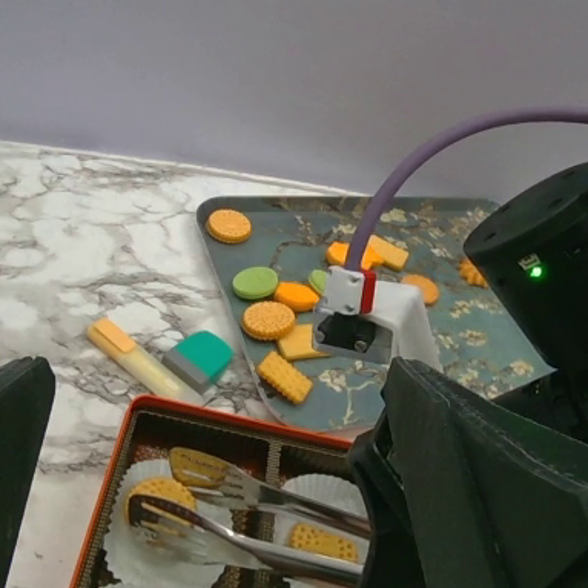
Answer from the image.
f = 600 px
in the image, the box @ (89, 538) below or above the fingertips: Below.
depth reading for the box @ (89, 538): 35 centimeters.
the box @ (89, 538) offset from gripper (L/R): 8 centimeters left.
